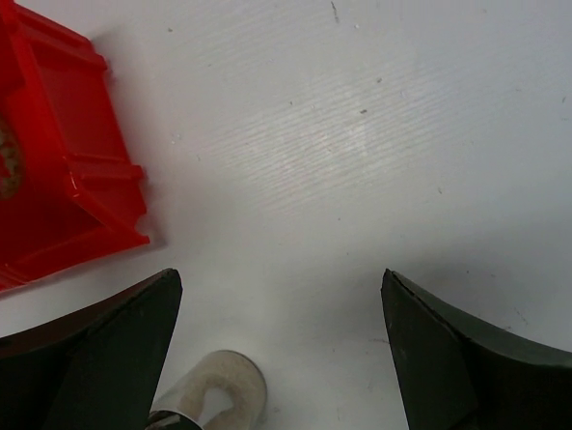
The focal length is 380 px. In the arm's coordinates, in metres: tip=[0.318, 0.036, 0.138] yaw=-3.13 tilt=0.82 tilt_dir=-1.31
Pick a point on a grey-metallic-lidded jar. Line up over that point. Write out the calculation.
Grey-metallic-lidded jar: at (201, 422)
Spot straight below the gripper: (332, 243)
Error right in the image ≈ -0.062 m
Error up in the image ≈ -0.098 m
Image right, in the arm's axes = (cos(yaw), sin(yaw)) = (cos(-3.13), sin(-3.13)) = (-1.000, -0.012)
Image up, in the arm's axes = (-sin(yaw), cos(yaw)) = (0.012, -1.000)
Move = error right * image right + error up * image up = -0.062 * (-1.000, -0.012) + (-0.098) * (0.012, -1.000) = (0.061, 0.099) m
Goal = tip + move = (0.318, 0.036) + (0.061, 0.099) = (0.379, 0.135) m
Length of the move = sqrt(0.061^2 + 0.099^2) = 0.116 m
Lined up to begin with (within 0.02 m)? 0.116 >= 0.02, so no
